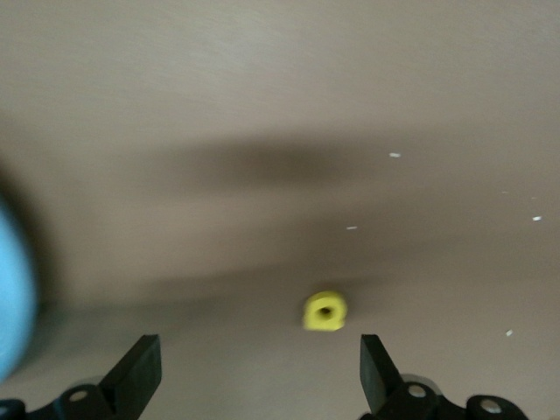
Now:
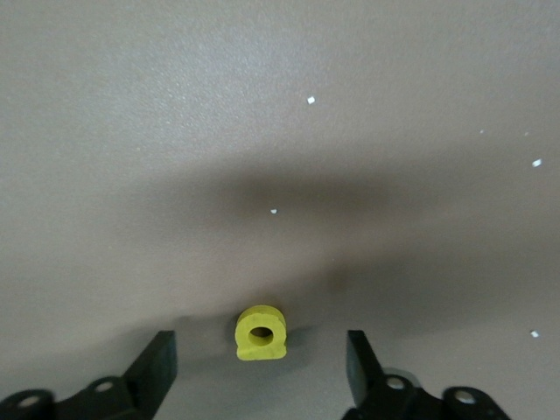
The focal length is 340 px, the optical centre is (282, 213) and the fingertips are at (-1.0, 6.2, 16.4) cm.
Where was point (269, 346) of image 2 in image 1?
[330, 321]
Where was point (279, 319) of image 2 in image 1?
[339, 303]
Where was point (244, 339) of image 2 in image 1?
[310, 315]
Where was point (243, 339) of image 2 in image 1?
[310, 315]
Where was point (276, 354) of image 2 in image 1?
[334, 327]
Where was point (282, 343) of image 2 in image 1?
[339, 320]
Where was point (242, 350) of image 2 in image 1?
[308, 322]
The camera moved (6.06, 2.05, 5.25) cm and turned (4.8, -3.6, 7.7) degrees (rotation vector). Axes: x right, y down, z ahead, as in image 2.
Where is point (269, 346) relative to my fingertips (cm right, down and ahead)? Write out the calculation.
Same point in image 1: (330, 321)
Lens distortion: small
Corrected for the turn = (330, 321) rotated by (-4.8, 3.6, -7.7) degrees = (370, 345)
Disparity in x = 370 - 269 = 101 px
Pixels from centre = 370 - 282 = 88 px
Depth = (focal length × move right - pixels from centre × move ahead) / disparity = (340 × 6.06 - 88 × 5.25) / 101 = (2060.4 - 462) / 101 = 1598.4 / 101 = 15.8 cm
Right of the camera = (x - centre x) × depth / focal length = (269 - 282) × 15.8 / 340 = -0.6 cm
Down from the camera = (y - centre y) × depth / focal length = (346 - 213) × 15.8 / 340 = 6.2 cm
Offset = (right, down, depth) - fingertips = (-0.6, 6.2, 15.8) - (-1.0, 6.2, 16.4) = (0.4, 0.0, -0.6) cm
Would closing now pinch that exact spot? yes
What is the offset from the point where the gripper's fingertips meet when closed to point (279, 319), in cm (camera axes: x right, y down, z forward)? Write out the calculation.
Same point in image 1: (339, 303)
Lens distortion: small
Corrected for the turn = (339, 303) rotated by (-4.8, 3.6, -7.7) degrees = (377, 325)
Disparity in x = 377 - 279 = 98 px
Pixels from centre = 377 - 282 = 95 px
Depth = (focal length × move right - pixels from centre × move ahead) / disparity = (340 × 6.06 - 95 × 5.25) / 98 = (2060.4 - 498.75) / 98 = 1561.65 / 98 = 15.9 cm
Right of the camera = (x - centre x) × depth / focal length = (279 - 282) × 15.9 / 340 = -0.1 cm
Down from the camera = (y - centre y) × depth / focal length = (319 - 213) × 15.9 / 340 = 5.0 cm
Offset = (right, down, depth) - fingertips = (-0.1, 5.0, 15.9) - (-1.0, 6.2, 16.4) = (0.9, -1.2, -0.5) cm
Would closing now pinch that exact spot? maybe
